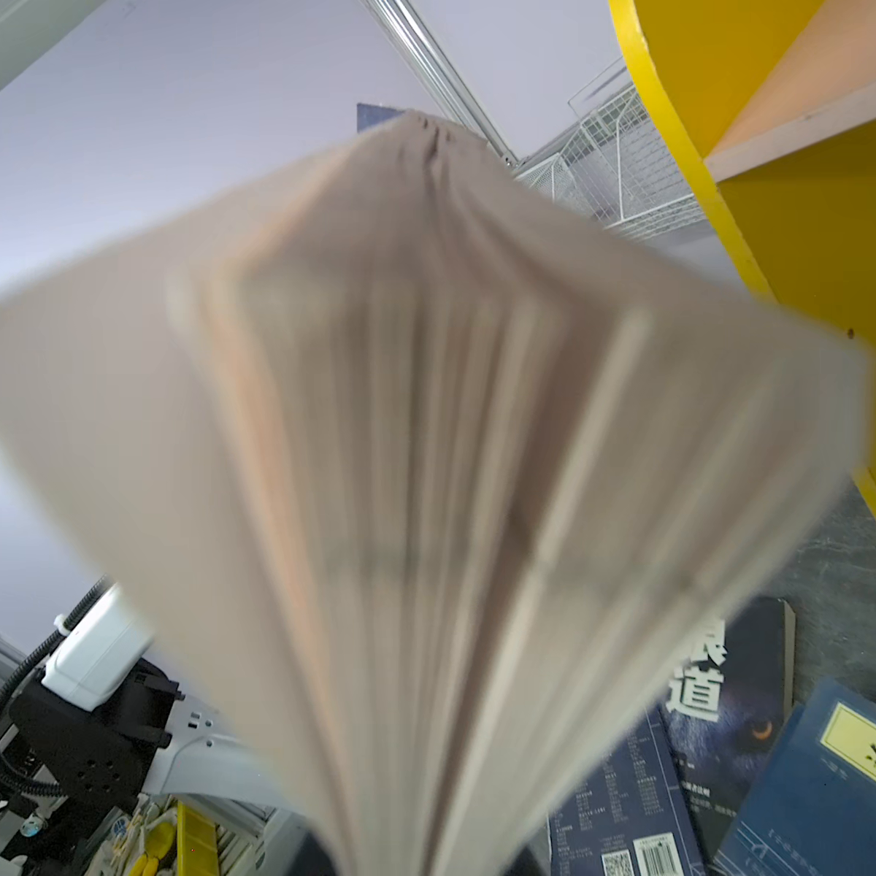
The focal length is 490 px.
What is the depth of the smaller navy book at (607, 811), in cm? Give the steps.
Real size ~ 12.3 cm
Edge pixels: (548, 829), (680, 791)
Size in pixels = sqrt((680 - 548)**2 + (829 - 791)**2) = 137 px
Distance from the camera = focal length * real size / size in pixels = 490 * 12.3 / 137 = 44.0 cm
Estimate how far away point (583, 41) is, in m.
0.602
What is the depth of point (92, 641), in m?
0.388
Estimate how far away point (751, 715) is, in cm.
41.5
